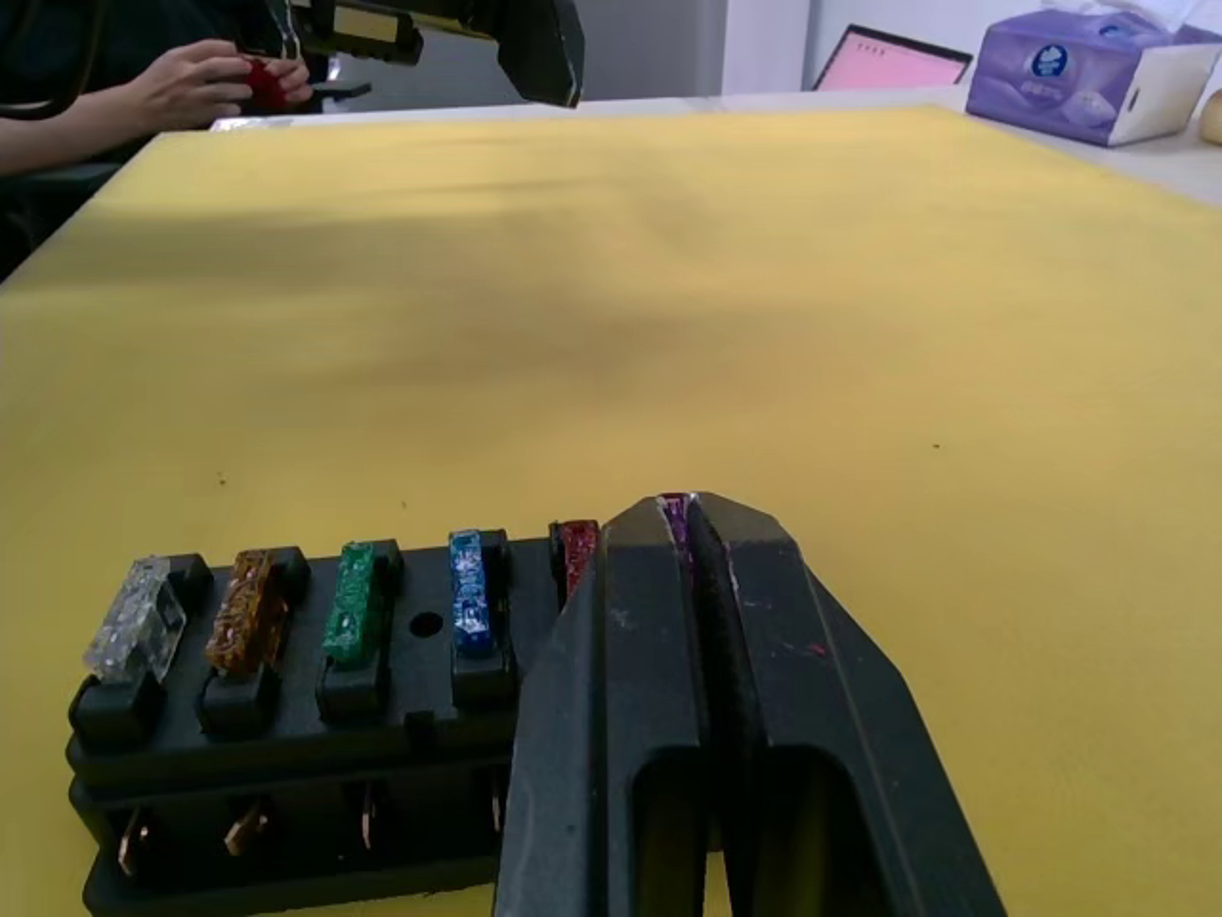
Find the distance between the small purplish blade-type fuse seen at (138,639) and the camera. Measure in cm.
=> Around 10.7 centimetres.
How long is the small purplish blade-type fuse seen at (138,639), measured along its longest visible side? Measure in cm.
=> About 1.6 centimetres.
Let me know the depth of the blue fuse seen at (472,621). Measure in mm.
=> Roughly 107 millimetres from the viewpoint.
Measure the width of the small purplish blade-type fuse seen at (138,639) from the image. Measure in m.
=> 0.011 metres
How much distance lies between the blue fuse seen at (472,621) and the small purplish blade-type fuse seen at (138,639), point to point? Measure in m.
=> Just about 0.048 metres.
